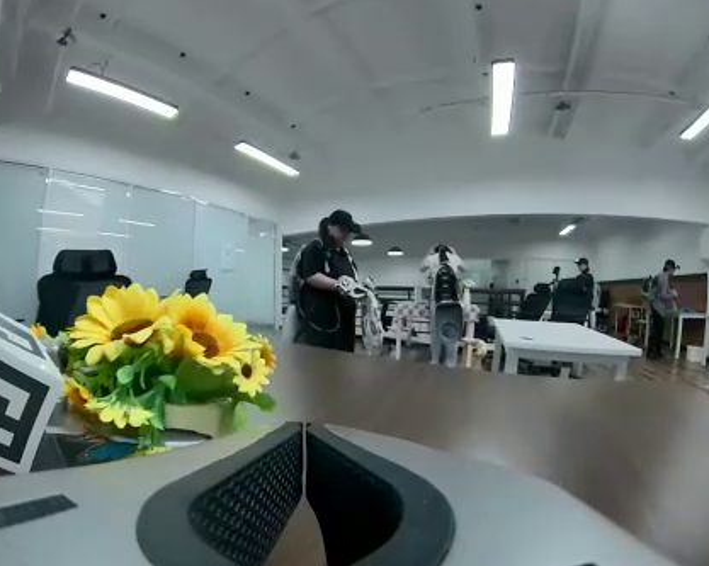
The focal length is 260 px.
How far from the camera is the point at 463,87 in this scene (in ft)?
9.521

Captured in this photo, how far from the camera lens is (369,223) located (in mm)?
4677

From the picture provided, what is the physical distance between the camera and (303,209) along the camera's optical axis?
5226 mm

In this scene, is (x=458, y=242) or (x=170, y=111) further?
(x=458, y=242)

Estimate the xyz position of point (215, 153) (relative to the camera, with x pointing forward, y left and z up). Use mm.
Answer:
(3824, 2354, 2305)

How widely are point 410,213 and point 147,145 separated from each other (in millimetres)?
4332

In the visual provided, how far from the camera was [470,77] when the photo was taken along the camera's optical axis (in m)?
2.709

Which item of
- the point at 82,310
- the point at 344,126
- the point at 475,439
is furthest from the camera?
the point at 344,126

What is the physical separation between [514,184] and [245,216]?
464.1cm

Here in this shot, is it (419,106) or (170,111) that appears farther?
(419,106)

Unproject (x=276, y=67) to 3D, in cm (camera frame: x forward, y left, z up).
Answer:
(255.5, 85.9, 267.9)

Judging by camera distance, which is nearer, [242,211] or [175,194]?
[175,194]

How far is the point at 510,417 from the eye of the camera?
0.369 metres

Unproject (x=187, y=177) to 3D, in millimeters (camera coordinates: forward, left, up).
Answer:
(3425, 2594, 1734)

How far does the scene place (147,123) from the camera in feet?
8.729

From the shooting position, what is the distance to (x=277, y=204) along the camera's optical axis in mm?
5264

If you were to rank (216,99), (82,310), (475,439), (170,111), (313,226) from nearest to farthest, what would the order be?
1. (475,439)
2. (82,310)
3. (170,111)
4. (216,99)
5. (313,226)

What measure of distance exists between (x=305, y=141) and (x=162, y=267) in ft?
10.437

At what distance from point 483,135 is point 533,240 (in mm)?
2843

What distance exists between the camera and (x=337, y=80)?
2.889m

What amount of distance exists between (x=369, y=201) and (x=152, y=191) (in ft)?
11.895

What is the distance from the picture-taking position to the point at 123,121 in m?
2.383

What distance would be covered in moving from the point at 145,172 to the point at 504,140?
5.495 meters
